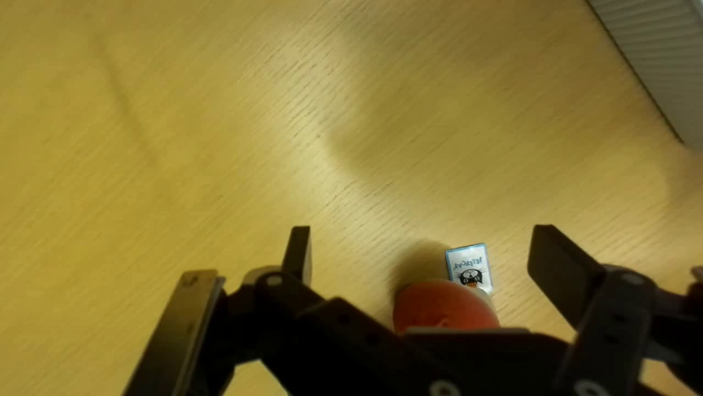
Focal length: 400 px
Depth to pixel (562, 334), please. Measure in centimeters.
Approx. 33.5 centimeters

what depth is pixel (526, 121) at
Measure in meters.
Approx. 0.299 meters

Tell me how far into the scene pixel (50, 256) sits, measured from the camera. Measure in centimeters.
Approx. 34.7 centimeters

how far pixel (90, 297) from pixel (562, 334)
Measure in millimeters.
Approx. 406 millimeters

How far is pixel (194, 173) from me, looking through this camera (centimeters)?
Approx. 32.2 centimeters

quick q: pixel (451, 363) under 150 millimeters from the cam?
Yep

